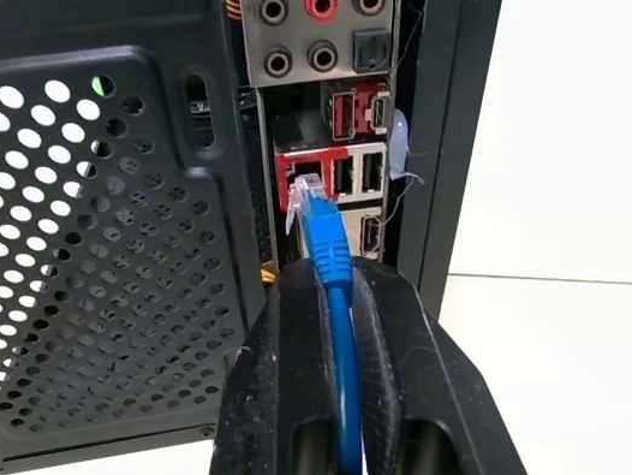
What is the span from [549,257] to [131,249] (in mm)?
245

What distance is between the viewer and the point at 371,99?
131 mm

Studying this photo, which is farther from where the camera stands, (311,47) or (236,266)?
(236,266)

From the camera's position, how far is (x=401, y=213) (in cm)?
15.6

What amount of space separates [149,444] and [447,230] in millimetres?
154

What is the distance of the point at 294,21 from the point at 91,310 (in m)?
0.110

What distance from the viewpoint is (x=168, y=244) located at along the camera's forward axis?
144 mm

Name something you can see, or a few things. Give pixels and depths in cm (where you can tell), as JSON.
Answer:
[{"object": "port", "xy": [306, 172], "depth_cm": 14.1}, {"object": "blue ethernet cable", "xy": [327, 248]}]

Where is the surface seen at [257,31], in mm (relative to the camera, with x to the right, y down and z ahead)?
(-14, -50, 113)

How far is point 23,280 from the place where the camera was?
0.452ft

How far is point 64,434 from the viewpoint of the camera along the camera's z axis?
0.186 metres

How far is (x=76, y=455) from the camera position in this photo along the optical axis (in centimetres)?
19.5

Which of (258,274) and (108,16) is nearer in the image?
(108,16)

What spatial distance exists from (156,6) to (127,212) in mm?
57

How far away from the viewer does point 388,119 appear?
13.6 centimetres

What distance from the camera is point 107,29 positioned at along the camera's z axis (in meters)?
0.104

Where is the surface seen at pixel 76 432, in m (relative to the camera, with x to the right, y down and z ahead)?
(-0.098, 0.080, 0.187)

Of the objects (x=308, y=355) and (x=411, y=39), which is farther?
(x=411, y=39)
